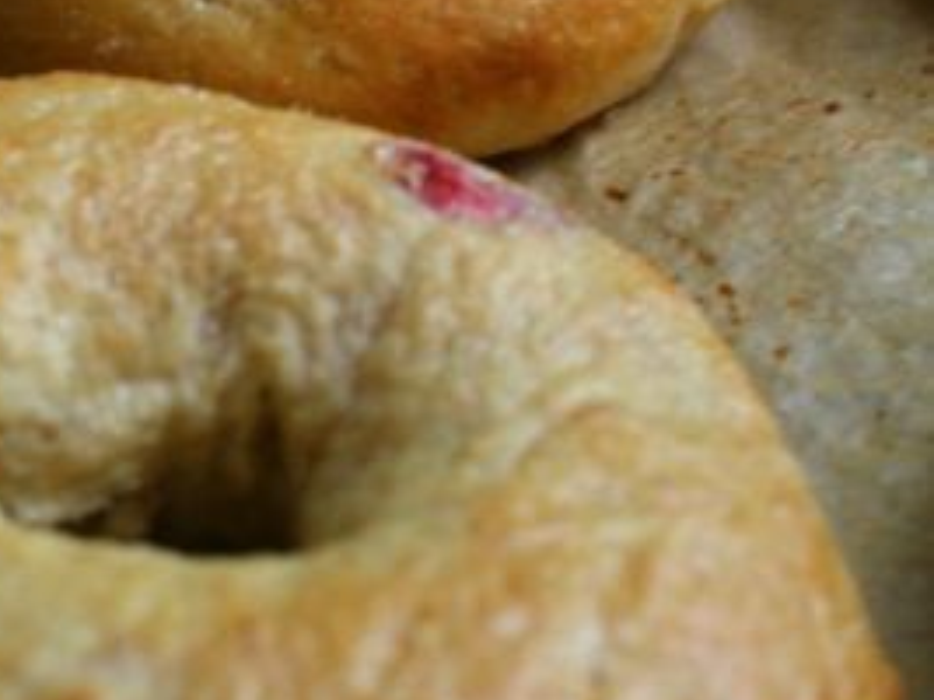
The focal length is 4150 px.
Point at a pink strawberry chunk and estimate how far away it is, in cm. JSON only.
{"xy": [460, 187], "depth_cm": 33.4}
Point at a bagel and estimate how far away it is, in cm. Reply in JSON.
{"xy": [148, 656], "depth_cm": 29.4}
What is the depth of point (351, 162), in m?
0.334
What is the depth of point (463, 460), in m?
0.311
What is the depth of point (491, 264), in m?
0.326
